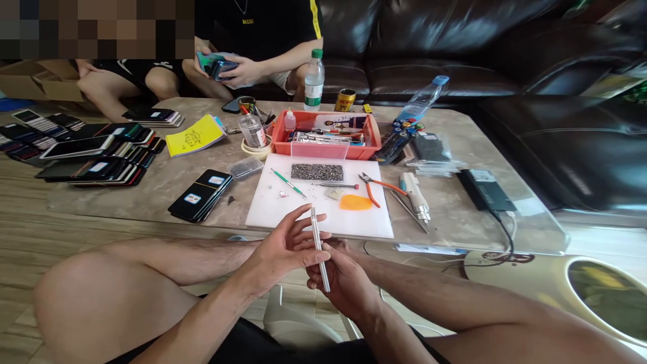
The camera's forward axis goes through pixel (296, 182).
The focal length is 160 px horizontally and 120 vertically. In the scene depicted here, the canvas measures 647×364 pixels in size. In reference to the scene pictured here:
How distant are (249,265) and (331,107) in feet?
2.477

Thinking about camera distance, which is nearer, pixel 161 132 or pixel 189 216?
pixel 189 216

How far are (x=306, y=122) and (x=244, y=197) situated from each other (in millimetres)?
371

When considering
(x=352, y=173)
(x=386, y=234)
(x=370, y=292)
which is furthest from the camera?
(x=352, y=173)

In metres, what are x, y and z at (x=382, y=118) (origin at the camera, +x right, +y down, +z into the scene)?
(0.331, -0.327, 0.607)

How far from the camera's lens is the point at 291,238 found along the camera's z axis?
25.9 cm

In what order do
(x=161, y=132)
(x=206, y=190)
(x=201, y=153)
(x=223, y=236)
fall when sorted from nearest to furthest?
(x=206, y=190), (x=201, y=153), (x=161, y=132), (x=223, y=236)

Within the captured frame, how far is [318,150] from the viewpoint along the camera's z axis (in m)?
0.438

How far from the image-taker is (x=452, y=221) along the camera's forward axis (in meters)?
0.386

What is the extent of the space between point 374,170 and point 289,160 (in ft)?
0.804

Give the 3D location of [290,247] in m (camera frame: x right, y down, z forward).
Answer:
(-0.010, 0.144, 0.263)

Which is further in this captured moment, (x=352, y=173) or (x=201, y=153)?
(x=201, y=153)

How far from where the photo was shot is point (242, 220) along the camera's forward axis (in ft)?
1.250

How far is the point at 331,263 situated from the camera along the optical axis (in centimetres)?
28.1

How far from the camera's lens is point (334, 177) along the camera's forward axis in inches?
16.57

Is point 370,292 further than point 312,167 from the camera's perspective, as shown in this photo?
No

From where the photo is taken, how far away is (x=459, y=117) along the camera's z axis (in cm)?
62.4

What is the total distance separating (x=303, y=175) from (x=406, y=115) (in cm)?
43.2

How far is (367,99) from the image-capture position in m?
0.928

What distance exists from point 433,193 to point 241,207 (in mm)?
520

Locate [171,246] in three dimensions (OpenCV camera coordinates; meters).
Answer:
(-0.270, 0.182, 0.339)

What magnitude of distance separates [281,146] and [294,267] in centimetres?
37.4

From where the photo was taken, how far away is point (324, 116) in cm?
50.6
